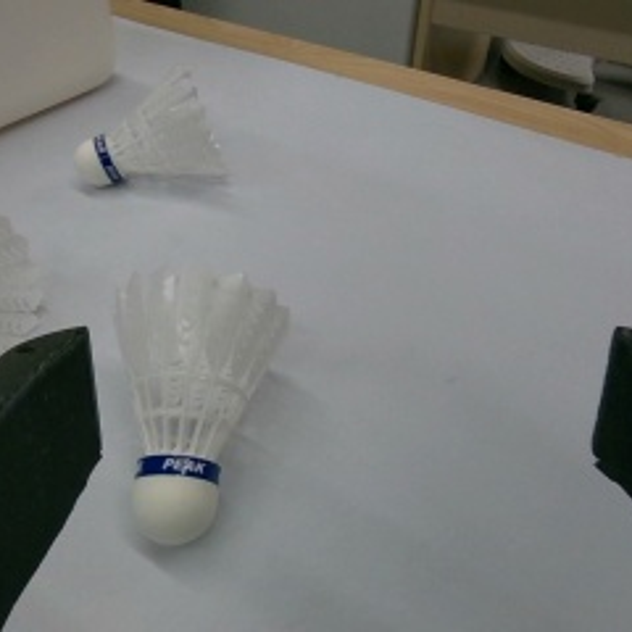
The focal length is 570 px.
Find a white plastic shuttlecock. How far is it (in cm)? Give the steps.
Location: (198, 322)
Edges: (201, 275), (201, 533)
Size in the image = 533 - 275 = 258 px
Physical size ~ 7.7 cm
Distance = focal length * physical size / size in the image = 570 * 7.7 / 258 = 17.0 cm
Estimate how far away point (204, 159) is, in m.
0.301
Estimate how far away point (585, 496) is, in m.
0.185
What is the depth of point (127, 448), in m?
0.200
